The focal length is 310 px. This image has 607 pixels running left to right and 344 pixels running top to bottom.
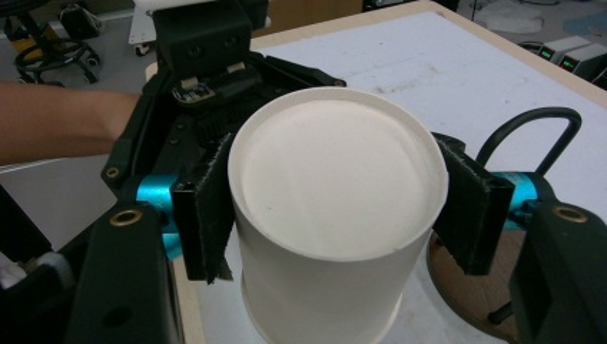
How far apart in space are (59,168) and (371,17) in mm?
1173

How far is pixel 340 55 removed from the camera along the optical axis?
0.492m

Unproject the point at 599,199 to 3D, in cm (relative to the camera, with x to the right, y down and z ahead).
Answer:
(27.9, 2.7, 29.2)

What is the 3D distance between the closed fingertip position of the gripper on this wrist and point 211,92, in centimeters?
8.8

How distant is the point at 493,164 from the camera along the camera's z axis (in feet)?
1.074

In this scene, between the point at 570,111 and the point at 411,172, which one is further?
the point at 570,111

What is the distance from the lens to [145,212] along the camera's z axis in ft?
0.222

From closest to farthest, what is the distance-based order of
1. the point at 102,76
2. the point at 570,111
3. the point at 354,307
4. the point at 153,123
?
the point at 354,307, the point at 153,123, the point at 570,111, the point at 102,76

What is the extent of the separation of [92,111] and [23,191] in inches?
44.15

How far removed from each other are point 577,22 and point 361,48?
2296 millimetres

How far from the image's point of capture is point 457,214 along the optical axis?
0.085 meters

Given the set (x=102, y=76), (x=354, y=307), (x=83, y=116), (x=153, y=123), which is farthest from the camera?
(x=102, y=76)

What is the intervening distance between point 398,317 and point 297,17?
192.8 cm

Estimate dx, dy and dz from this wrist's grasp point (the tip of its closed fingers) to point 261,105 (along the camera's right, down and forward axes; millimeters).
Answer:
(-32, -42, 57)

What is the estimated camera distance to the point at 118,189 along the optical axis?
0.442ft

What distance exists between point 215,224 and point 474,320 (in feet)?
0.719

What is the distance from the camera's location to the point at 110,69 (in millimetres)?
1619

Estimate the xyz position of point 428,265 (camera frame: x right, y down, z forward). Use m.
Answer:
(0.103, 0.077, 0.254)

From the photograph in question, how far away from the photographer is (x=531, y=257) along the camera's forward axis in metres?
0.069

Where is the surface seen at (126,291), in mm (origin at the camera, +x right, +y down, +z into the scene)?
(-28, 19, 50)

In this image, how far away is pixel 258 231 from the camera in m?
0.073

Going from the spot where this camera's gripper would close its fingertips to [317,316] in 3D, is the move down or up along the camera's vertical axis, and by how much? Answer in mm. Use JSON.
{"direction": "down", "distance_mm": 34}

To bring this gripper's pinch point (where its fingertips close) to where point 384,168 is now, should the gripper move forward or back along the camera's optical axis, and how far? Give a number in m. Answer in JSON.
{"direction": "back", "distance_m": 0.029}

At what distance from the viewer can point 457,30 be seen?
535 millimetres

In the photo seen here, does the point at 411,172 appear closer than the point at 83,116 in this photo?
Yes

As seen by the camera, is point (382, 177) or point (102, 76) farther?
point (102, 76)

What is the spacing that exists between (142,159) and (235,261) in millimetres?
151
